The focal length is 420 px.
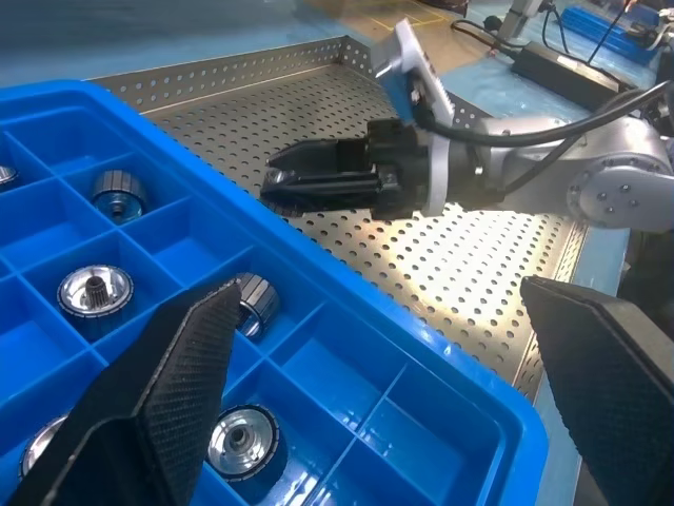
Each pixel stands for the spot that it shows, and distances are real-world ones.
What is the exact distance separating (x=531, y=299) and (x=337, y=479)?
0.486ft

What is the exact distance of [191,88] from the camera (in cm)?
41.6

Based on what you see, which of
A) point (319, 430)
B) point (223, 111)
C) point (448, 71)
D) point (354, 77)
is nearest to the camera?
point (319, 430)

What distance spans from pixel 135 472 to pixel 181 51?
532 millimetres

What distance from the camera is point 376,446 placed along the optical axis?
219mm

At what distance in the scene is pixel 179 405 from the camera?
0.069 metres

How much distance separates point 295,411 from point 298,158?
0.171m

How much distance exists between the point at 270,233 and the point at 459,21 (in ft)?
3.327

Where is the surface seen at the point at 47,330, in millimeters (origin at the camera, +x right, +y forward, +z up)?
(-146, 204, -36)

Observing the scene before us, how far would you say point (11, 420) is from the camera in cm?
16.3

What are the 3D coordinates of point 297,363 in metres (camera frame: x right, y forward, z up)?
(-0.023, 0.238, -0.061)

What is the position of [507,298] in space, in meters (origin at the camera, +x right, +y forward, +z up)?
(0.140, 0.340, -0.034)

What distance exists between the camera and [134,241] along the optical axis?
0.226 meters

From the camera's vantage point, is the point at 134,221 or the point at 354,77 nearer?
the point at 134,221

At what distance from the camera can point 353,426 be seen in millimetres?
224

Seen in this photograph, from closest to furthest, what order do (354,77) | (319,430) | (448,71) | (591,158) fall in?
(319,430), (591,158), (354,77), (448,71)

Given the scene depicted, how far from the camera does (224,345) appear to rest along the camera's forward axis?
3.60 inches

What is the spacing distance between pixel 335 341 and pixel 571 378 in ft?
0.559

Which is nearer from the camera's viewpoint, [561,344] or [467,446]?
[561,344]

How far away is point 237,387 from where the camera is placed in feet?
0.630

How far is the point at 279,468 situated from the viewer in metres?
0.185

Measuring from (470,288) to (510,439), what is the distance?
0.157 m

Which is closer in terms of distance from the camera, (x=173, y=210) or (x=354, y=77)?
(x=173, y=210)
